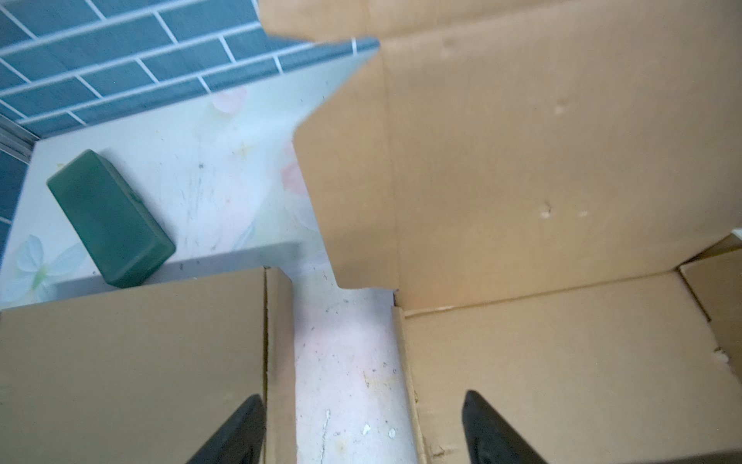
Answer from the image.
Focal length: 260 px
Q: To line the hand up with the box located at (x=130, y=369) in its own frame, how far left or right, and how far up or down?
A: left 195 mm and down 94 mm
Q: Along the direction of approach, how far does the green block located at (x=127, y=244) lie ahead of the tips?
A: approx. 209 mm
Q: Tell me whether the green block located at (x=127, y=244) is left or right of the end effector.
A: left
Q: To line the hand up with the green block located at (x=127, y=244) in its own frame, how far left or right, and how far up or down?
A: left 260 mm and down 35 mm
